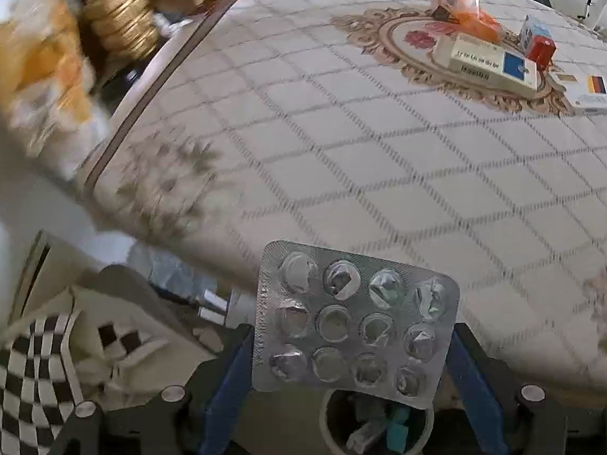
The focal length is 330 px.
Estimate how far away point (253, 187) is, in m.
0.306
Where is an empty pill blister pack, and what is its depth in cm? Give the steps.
Pixel: (352, 319)
Edge pixels: (343, 389), (364, 255)
Size in pixels = √((364 − 343)² + (389 − 255)²) = 136 px
Real size ≈ 5.4 cm
Distance = focal length × real size ÷ size in pixels = 330 × 5.4 ÷ 136 = 13.1 cm
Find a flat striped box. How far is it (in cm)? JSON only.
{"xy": [592, 92], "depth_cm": 37.2}
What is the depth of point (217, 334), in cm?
94.1
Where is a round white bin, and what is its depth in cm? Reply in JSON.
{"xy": [376, 431], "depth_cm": 69.3}
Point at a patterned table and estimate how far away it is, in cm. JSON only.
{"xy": [403, 156], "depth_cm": 31.8}
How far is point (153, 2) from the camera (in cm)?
34.2
